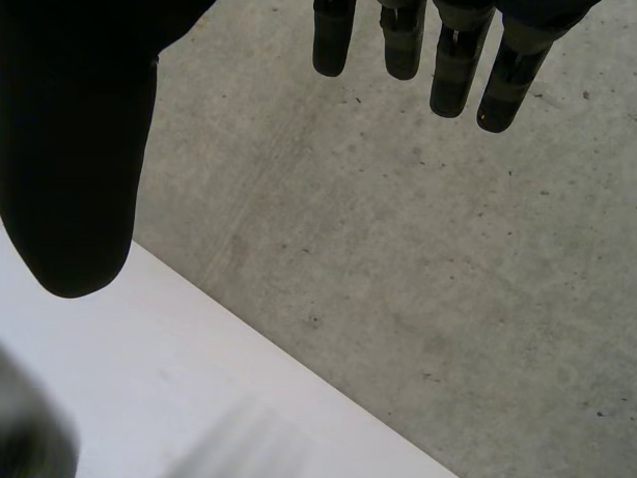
[request] From this vantage point, how far off is the spot at 577,129?
A. 599 millimeters B. 277 millimeters
[reply] A. 599 millimeters
[request] What is the Euclidean distance between the spot at 552,325 and the spot at 216,217?
A. 1908 millimeters B. 3473 millimeters C. 1048 millimeters D. 575 millimeters
[reply] D. 575 millimeters
[request] Depth reading at the spot at 552,252?
A. 613 millimeters B. 293 millimeters
[reply] A. 613 millimeters
[request] camera to the spot at 552,143 distance pls
A. 607 millimeters B. 312 millimeters C. 1181 millimeters
[reply] A. 607 millimeters
[request] What's the difference between how far the spot at 216,217 is and how far the spot at 552,325 is from the camera?
A. 199 millimeters B. 67 millimeters C. 116 millimeters D. 39 millimeters
[reply] C. 116 millimeters
[request] depth from camera for the spot at 541,216
A. 1136 millimeters B. 615 millimeters C. 333 millimeters
[reply] B. 615 millimeters
